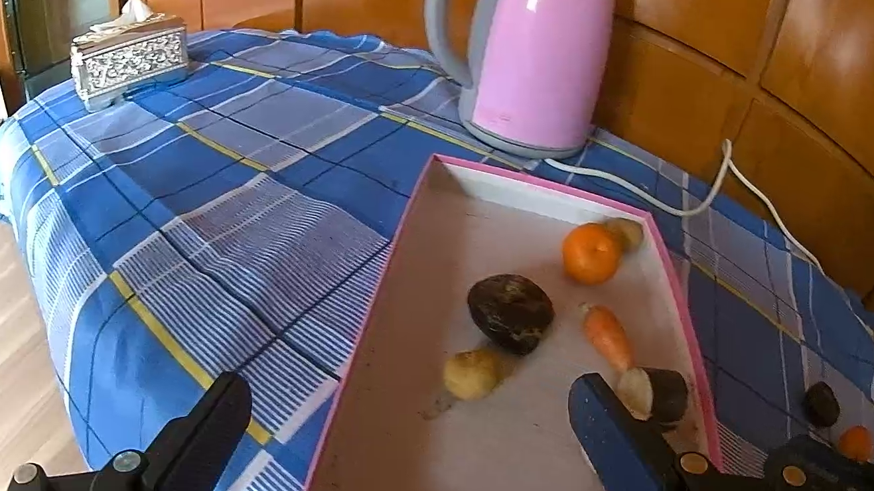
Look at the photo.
<question>Using a camera frame where z increases straight out from the lens, is the z value of the pink kettle at x=531, y=72 smaller than that of the dark lumpy fruit at x=513, y=312?</question>
<answer>No</answer>
<question>Would the pink kettle at x=531, y=72 need a longer hook than the dark lumpy fruit at x=513, y=312 to pull it in to the camera?</question>
<answer>Yes</answer>
<question>If y increases upward from the bottom of the image, is the y of the pink kettle at x=531, y=72 minus the y of the dark lumpy fruit at x=513, y=312 positive or negative?</question>
<answer>Positive</answer>
